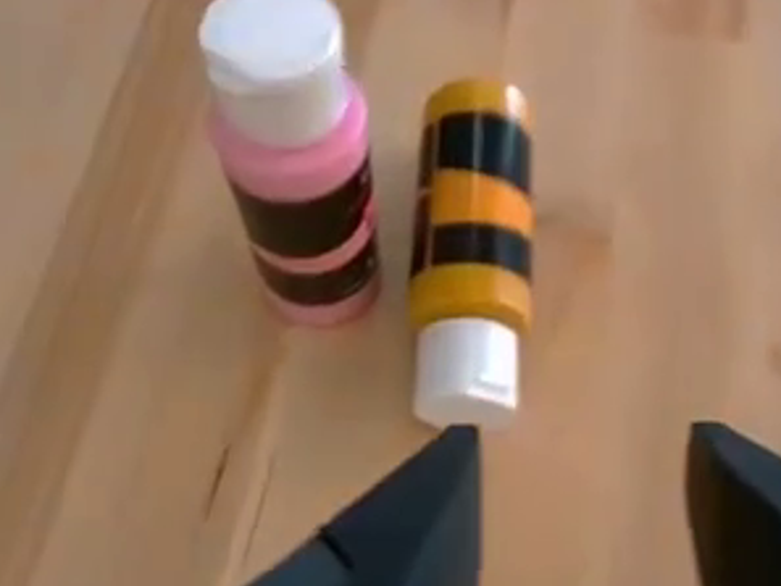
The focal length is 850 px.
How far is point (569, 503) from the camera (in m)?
0.229
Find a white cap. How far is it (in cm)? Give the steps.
Position in the image: (272, 30)
Edges: (209, 65), (343, 58)
Size in the image = √((343 - 209)² + (65 - 58)²) = 134 px
Physical size ≈ 2.5 cm
Depth = focal length × physical size / size in the image = 850 × 2.5 / 134 = 15.9 cm
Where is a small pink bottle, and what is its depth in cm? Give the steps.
Position in the image: (290, 106)
Edges: (222, 158), (366, 145)
Size in the image = √((366 - 222)² + (158 - 145)²) = 145 px
Physical size ≈ 3.1 cm
Depth = focal length × physical size / size in the image = 850 × 3.1 / 145 = 18.2 cm
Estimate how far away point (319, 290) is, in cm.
22.8
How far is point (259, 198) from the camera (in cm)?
19.3
